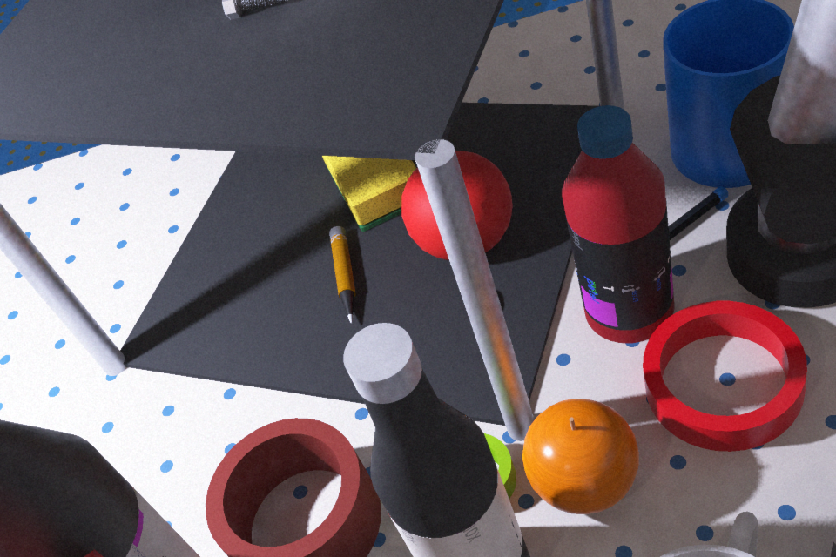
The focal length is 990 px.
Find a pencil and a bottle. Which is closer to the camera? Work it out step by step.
Pencil: at (697, 211), depth ≈ 71.0 cm
Bottle: at (428, 456), depth ≈ 44.7 cm
Depths: 44.7 < 71.0
Answer: bottle
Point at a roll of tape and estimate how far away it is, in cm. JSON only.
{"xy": [275, 466], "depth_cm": 64.7}
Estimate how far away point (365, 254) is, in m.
0.769
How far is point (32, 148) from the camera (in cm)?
251.5
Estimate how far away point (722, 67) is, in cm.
74.6
